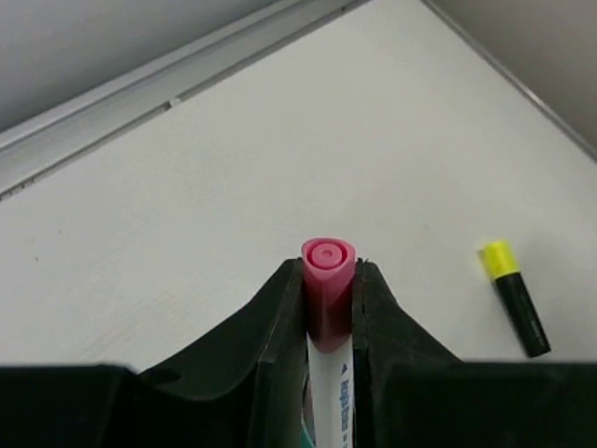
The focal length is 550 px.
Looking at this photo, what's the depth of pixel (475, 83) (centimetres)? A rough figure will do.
62 cm
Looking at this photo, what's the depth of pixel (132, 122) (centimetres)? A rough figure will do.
45 cm
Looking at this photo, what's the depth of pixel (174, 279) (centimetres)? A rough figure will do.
38 cm
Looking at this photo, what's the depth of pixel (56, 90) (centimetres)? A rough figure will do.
44 cm
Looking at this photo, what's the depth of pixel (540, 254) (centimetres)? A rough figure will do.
52 cm
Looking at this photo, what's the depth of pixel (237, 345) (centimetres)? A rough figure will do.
9 cm
